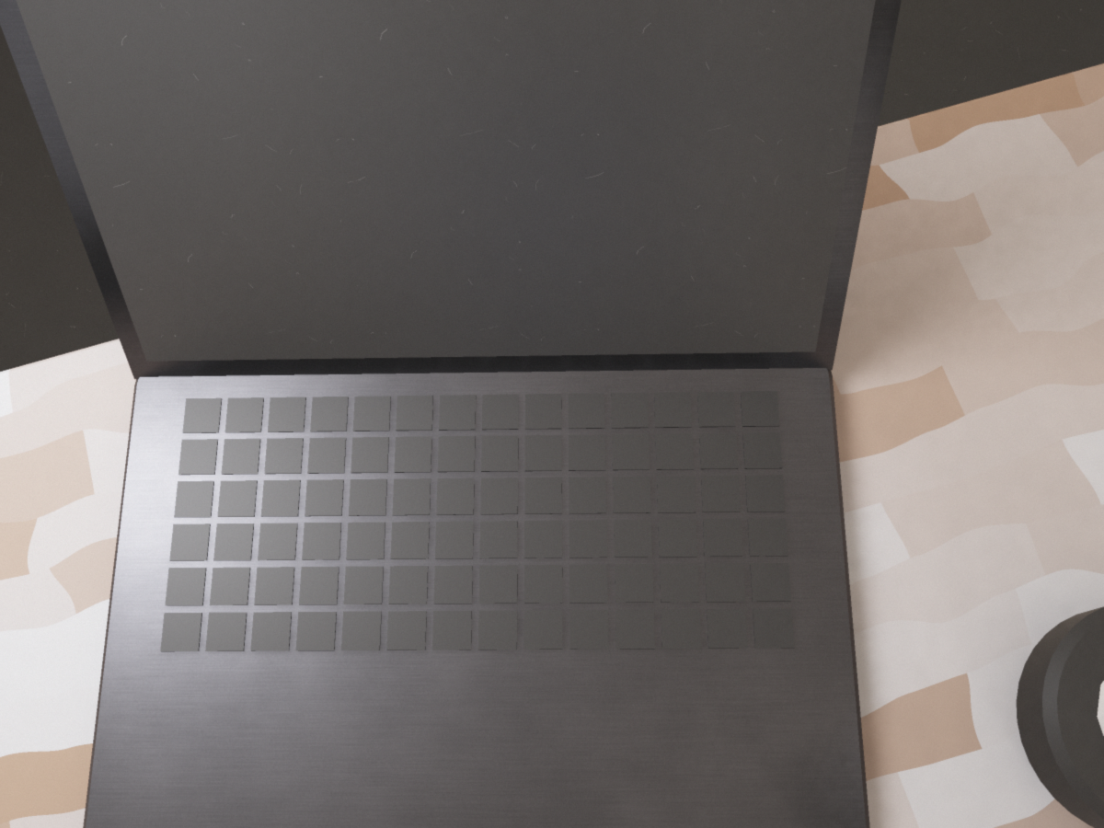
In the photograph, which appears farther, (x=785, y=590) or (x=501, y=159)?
(x=785, y=590)

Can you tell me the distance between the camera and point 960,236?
0.51 m

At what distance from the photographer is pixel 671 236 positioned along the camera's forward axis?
17.27 inches

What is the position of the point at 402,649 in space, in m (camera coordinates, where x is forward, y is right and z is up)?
(0.453, -0.062, -0.098)

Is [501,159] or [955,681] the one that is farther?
[955,681]

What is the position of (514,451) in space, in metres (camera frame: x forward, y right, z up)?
(0.477, -0.016, -0.016)

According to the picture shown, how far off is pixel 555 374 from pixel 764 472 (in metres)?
0.10

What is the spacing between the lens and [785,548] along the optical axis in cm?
46.0

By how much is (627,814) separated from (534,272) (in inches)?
8.69

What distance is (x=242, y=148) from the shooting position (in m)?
0.41

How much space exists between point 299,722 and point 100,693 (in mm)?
85

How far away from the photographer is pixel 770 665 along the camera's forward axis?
0.45m

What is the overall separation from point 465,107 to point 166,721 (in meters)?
0.27

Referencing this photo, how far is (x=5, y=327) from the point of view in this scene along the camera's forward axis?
1.43m

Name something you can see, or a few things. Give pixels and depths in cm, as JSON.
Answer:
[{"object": "laptop", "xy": [472, 404], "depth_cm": 48.4}]

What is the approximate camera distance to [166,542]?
1.544 feet

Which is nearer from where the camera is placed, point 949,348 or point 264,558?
point 264,558

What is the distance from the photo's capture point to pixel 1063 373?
49.2 centimetres
